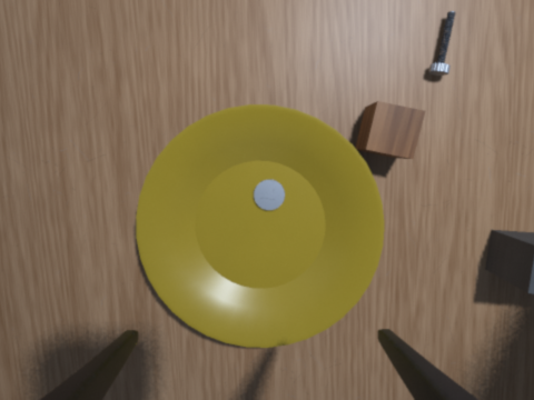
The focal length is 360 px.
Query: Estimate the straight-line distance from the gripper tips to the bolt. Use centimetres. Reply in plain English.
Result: The bolt sits 21.0 cm from the gripper's fingertips.
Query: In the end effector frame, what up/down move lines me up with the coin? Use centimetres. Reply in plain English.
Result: Aligning the fingers with the coin, as seen in the wrist camera, takes a vertical move of 4.5 cm up.
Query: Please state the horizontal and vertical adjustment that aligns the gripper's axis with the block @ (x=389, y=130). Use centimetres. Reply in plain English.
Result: The sideways and vertical offset from the gripper's axis to the block @ (x=389, y=130) is 7.9 cm to the right and 8.6 cm up.
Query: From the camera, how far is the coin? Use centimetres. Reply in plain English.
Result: The estimated depth of the coin from the camera is 24.7 cm.
